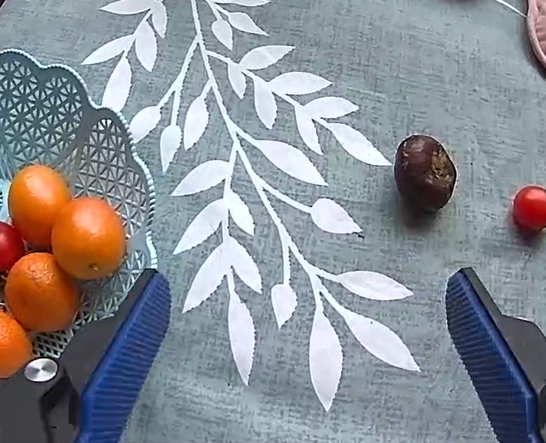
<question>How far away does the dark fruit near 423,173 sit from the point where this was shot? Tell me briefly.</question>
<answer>Roughly 9.5 inches.</answer>
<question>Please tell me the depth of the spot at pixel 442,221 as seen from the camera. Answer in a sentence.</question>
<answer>The depth is 10.3 inches.</answer>
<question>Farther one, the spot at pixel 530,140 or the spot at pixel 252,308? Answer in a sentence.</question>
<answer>The spot at pixel 530,140 is more distant.</answer>
